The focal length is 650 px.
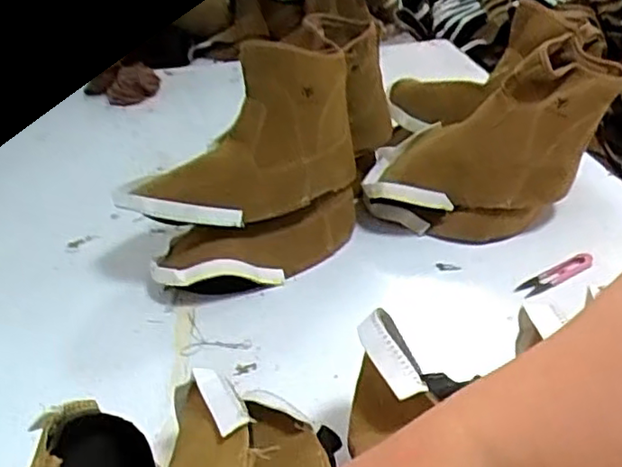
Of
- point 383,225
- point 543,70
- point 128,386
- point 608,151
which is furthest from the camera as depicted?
point 608,151

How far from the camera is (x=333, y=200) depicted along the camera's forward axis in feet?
2.558

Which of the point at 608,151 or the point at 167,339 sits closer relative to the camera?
the point at 167,339

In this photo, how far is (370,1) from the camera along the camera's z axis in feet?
5.746

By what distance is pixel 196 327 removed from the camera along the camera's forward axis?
2.184ft

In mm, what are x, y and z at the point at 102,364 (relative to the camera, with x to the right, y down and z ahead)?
(-201, 126, 625)

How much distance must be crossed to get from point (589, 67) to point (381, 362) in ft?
1.577

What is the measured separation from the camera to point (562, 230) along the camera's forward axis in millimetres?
783

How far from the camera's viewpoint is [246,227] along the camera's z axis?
0.720 meters

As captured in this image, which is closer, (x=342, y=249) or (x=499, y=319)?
(x=499, y=319)

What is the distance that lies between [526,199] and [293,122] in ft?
0.924

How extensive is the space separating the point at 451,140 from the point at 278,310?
0.293 m

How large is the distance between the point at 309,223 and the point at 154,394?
0.886ft

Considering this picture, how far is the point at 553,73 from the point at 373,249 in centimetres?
28.2

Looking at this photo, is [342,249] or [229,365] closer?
[229,365]

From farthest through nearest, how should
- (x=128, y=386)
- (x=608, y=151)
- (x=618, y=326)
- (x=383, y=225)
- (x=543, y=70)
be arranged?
1. (x=608, y=151)
2. (x=383, y=225)
3. (x=543, y=70)
4. (x=128, y=386)
5. (x=618, y=326)

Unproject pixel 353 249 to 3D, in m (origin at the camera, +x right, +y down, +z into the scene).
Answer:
(0.051, 0.019, 0.773)

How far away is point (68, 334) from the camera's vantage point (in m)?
0.665

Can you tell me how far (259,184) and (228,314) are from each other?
6.06 inches

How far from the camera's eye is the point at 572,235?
785 mm

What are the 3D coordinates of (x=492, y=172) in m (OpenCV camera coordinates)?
(0.221, -0.074, 0.792)

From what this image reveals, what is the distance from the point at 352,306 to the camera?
2.308ft

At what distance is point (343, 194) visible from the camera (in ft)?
2.578
